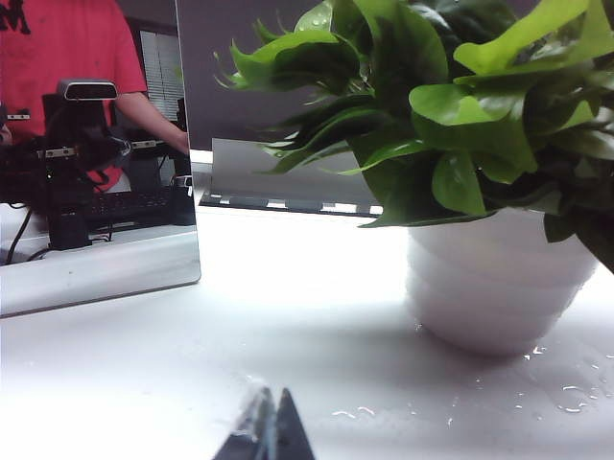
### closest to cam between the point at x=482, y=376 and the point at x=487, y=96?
the point at x=487, y=96

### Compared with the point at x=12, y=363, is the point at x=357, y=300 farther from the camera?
yes

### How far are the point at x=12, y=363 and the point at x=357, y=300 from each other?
26.3 cm

